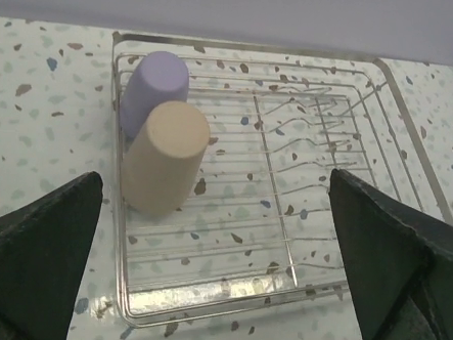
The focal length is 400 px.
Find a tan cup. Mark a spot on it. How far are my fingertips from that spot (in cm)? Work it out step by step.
Where the fingertips would meet: at (216, 177), depth ≈ 14.8 cm
Tan cup: at (163, 160), depth ≈ 36.0 cm
Ahead = object depth - fingertip depth = 36.0 - 14.8 = 21.2 cm
Right of the fingertips ≈ -6.0 cm
Down from the fingertips ≈ 1.9 cm
Total distance = √(ahead² + right² + down²) = √(21.2² + (-6.0)² + 1.9²) = 22.1 cm
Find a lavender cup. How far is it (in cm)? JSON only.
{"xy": [157, 82], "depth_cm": 41.3}
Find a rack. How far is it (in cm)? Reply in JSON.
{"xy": [248, 244], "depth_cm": 49.9}
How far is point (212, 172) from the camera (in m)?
0.53
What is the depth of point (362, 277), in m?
0.11
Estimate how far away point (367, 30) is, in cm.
71.2
